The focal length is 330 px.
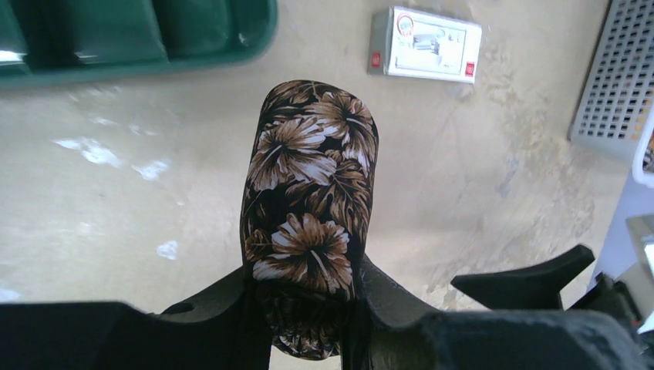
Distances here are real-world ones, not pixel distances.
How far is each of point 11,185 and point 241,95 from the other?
0.166 m

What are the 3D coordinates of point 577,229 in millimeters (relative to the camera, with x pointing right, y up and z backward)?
(431, -72, -576)

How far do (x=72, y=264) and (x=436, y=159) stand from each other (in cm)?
35.7

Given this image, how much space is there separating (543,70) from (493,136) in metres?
0.114

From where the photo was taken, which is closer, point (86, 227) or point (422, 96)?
point (86, 227)

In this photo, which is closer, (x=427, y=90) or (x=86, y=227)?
(x=86, y=227)

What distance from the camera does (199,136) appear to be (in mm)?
263

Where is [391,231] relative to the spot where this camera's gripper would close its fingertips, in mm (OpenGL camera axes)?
(76, -25, -233)

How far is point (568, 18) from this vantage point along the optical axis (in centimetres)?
42.2

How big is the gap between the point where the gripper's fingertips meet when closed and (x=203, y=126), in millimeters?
166

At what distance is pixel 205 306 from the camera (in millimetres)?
74

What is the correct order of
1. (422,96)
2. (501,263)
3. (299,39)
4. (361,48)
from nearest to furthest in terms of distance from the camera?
(299,39), (361,48), (422,96), (501,263)

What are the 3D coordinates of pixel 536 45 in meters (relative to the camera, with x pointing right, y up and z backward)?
(0.254, 0.178, -0.408)

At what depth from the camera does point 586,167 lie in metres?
0.536

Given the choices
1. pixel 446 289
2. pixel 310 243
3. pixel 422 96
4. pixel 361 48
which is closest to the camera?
pixel 310 243

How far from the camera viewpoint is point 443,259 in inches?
17.15

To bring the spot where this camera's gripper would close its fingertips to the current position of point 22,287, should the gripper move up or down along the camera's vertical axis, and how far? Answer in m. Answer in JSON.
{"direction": "down", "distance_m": 0.047}

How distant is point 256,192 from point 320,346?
0.048 metres

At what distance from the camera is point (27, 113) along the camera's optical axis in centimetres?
21.3

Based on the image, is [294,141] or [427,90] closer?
[294,141]

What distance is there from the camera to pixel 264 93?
277 millimetres

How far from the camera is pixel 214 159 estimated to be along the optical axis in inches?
10.74

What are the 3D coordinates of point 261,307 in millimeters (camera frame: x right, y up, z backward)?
(-16, -27, -74)

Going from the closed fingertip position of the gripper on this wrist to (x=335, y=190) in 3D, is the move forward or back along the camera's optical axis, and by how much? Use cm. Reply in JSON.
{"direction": "back", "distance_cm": 5.3}

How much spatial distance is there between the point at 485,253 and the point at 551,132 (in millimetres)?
197

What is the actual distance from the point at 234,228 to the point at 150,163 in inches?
3.45

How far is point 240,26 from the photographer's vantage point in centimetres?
23.1
